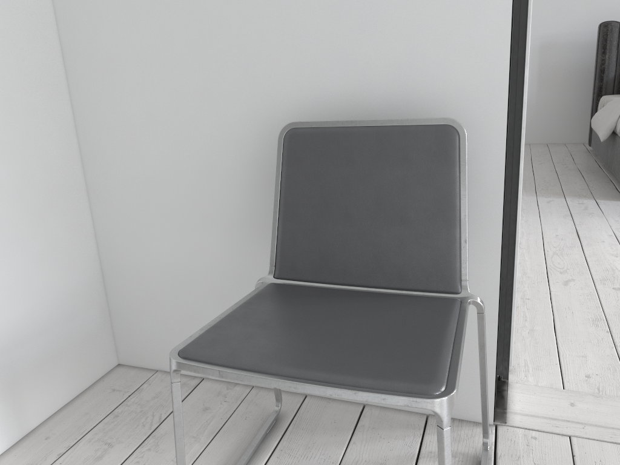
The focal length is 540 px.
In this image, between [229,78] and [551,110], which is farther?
[551,110]

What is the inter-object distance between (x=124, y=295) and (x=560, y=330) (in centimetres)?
147

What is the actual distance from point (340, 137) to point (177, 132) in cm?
52

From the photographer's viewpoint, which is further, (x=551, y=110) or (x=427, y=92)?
(x=551, y=110)

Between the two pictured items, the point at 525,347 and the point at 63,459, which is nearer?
the point at 63,459

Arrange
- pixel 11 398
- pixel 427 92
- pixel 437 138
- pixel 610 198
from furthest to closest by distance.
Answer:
pixel 610 198 → pixel 11 398 → pixel 427 92 → pixel 437 138

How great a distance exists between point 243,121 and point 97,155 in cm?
50

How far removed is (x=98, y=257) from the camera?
170 cm

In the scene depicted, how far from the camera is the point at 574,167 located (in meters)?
4.46

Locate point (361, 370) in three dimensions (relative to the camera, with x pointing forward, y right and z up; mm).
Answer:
(830, 80, -216)

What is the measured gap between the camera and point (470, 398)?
1.39m

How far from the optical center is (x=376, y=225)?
3.83 ft

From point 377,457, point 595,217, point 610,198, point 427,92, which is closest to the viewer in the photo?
point 427,92

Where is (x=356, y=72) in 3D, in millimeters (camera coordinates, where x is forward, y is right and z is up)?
(1253, 110, 369)

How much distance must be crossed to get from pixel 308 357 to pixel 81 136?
109 cm

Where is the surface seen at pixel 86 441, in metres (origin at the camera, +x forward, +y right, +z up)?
(1.43, -0.59, -0.56)

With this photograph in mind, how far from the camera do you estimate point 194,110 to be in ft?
4.69

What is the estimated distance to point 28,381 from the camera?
57.7 inches

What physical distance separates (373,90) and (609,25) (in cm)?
461

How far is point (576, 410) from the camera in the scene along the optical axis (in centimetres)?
142

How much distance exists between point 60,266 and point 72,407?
42 cm

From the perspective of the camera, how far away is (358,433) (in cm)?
139

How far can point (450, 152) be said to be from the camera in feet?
3.62
